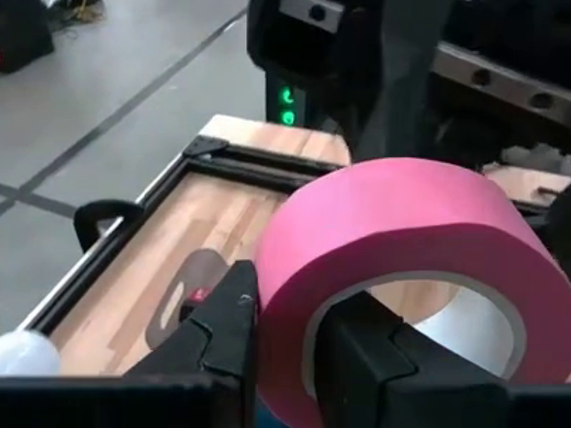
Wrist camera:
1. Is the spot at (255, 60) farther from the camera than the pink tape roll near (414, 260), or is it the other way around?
spot at (255, 60)
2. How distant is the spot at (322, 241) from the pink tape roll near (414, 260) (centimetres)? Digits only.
1.5
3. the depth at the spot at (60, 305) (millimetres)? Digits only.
521
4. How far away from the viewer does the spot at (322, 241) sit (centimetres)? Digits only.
7.4
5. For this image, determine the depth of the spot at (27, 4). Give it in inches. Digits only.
121.8
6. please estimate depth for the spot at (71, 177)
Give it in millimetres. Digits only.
2185
